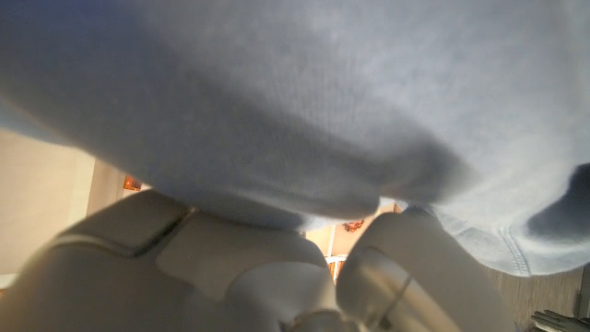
Operator: What distance is the point at (534, 286) from the camera at? Round it. Answer in a sentence.
Robot: Judging by eye, the point at (534, 286) is 139 cm from the camera.
Operator: Looking at this photo, what's the depth of the point at (334, 229)? Round it. Answer in a sentence.
Robot: From the lens, the point at (334, 229) is about 55 cm away.
Operator: Distance, the point at (102, 183) to the point at (59, 173)? Round it. Answer in a sentence.
Robot: The distance from the point at (102, 183) to the point at (59, 173) is 5 cm.
Operator: Is the point at (522, 284) out past 90 cm from the camera? Answer yes or no.
Robot: yes
Operator: What's the z-distance of the point at (102, 183) from the camera? Round it. Answer in a sentence.
Robot: The depth of the point at (102, 183) is 31 cm.
Operator: Tell me the distance from the viewpoint to the point at (59, 173). Round it. Answer in a sentence.
Robot: The distance from the camera to the point at (59, 173) is 29 cm.
Operator: Tell me how far into the scene the point at (114, 173) sits, measured from the camera. Round it. Answer in a sentence.
Robot: The point at (114, 173) appears at a camera distance of 32 cm.
